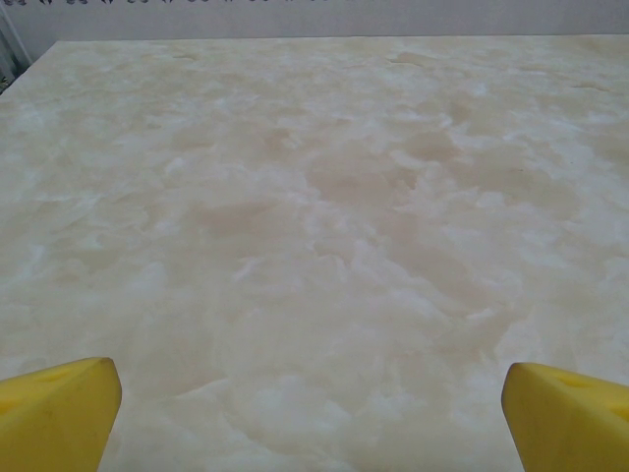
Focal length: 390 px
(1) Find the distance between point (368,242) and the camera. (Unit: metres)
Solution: about 0.213 m
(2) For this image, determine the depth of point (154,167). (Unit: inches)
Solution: about 10.2 in
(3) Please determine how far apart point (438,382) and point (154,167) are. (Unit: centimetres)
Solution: about 21.5 cm
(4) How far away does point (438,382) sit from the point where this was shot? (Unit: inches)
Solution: about 6.3 in
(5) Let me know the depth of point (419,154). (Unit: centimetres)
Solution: about 26.6 cm
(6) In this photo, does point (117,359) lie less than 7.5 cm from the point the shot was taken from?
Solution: no
